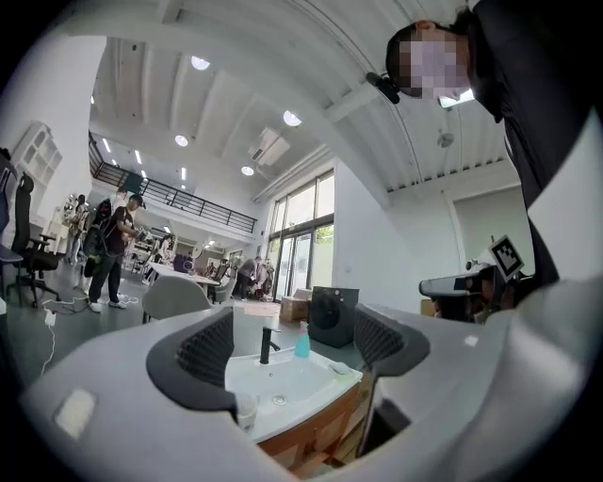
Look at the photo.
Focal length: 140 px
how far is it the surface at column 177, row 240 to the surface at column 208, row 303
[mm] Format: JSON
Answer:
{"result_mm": 7302}
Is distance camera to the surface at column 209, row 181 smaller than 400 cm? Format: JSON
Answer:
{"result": false}
